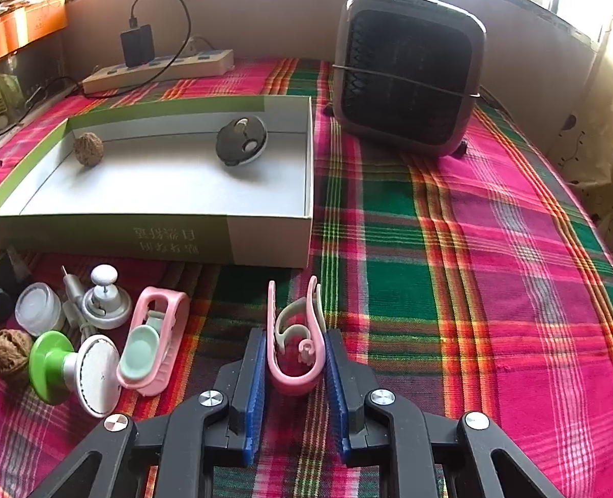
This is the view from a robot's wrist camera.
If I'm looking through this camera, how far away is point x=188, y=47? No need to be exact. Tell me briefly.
About 39 centimetres.
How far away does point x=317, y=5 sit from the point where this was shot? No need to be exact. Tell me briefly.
Somewhere near 39 centimetres.
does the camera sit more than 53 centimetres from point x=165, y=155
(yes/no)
no
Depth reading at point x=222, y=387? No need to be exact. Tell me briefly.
About 8 centimetres from the camera.
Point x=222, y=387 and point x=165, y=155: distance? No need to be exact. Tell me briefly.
About 21 centimetres, straight-line.
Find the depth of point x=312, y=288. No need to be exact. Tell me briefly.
The depth is 13 centimetres.
